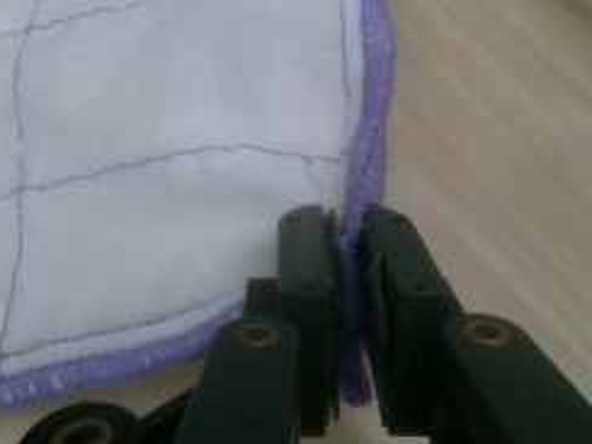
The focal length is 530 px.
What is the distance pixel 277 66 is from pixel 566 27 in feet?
0.291

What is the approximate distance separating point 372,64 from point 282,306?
7.0 cm

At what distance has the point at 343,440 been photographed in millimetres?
117

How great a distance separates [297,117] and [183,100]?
2.7 centimetres

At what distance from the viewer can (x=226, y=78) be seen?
0.124 m

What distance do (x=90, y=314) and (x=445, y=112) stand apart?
0.101 m

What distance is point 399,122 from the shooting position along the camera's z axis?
0.462 ft

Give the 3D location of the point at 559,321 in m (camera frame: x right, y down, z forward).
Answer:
(0.062, 0.024, 0.126)

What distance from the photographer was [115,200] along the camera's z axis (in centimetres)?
11.1

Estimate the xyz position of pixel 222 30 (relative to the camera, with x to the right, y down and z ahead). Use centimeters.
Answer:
(-1.9, -4.8, 13.2)

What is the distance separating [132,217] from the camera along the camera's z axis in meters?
0.110

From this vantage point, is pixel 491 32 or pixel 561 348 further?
pixel 491 32

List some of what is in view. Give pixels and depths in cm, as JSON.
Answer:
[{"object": "cloth", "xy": [57, 151], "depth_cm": 11.7}]

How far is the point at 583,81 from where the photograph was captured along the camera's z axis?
0.479 ft

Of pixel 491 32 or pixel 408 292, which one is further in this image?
pixel 491 32

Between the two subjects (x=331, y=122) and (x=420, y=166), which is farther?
(x=420, y=166)

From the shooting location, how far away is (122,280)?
4.12 inches

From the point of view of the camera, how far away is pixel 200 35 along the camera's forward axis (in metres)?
0.132
